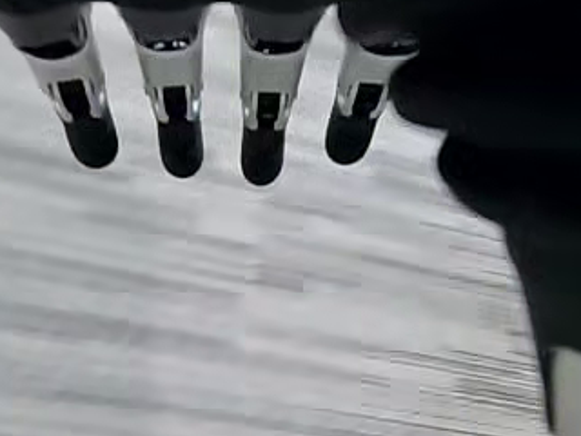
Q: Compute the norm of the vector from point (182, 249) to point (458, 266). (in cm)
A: The distance from point (182, 249) to point (458, 266) is 38.0 cm.
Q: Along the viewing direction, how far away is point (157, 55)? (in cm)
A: The camera sees point (157, 55) at a depth of 14.4 cm.
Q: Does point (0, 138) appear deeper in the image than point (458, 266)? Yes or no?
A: no
